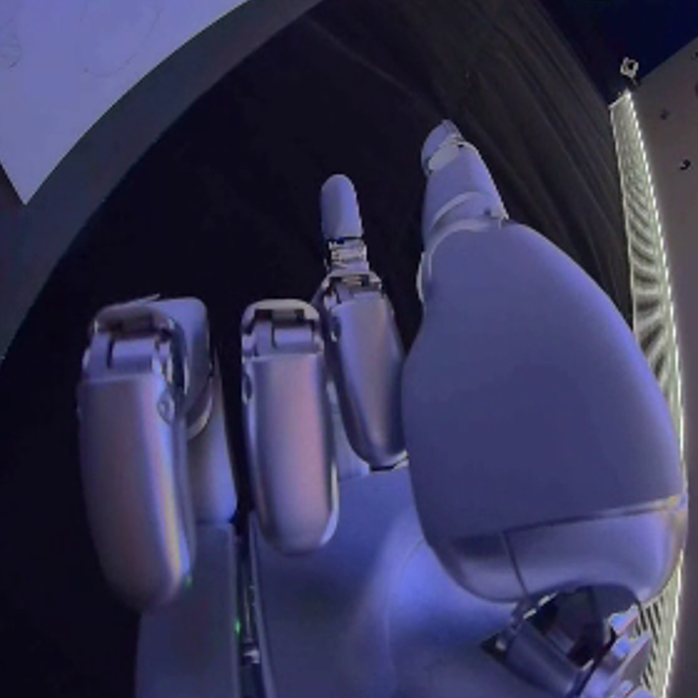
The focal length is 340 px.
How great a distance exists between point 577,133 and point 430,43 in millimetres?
1189

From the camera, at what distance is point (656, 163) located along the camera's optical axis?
1.51m

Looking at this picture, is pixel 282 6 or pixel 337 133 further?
pixel 337 133

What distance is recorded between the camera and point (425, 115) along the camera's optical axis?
72.1 cm

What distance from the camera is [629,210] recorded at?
1641 mm

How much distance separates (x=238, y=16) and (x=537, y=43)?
6.026 feet

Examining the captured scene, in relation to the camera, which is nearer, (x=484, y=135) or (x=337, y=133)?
(x=337, y=133)

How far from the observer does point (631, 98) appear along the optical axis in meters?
1.80

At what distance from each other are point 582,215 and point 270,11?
58.04 inches

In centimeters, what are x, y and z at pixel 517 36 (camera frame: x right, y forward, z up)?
(76.0, 114.5, 117.7)

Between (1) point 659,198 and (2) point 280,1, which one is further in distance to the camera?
(1) point 659,198

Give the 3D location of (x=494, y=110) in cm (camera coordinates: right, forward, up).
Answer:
(46.8, 91.2, 62.6)

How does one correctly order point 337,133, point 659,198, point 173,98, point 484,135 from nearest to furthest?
1. point 173,98
2. point 337,133
3. point 484,135
4. point 659,198

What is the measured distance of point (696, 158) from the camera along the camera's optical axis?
122.9 cm

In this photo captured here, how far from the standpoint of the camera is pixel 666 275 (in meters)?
1.33

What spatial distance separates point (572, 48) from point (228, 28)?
2725mm

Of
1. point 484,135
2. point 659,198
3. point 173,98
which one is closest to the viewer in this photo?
point 173,98

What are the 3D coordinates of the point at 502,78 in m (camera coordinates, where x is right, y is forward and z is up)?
(0.549, 0.978, 0.800)

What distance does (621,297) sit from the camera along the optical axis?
1.36 meters

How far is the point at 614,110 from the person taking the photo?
1927mm

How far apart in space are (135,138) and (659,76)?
11.224 feet

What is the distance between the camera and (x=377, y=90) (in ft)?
2.12

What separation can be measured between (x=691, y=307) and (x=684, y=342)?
175 millimetres
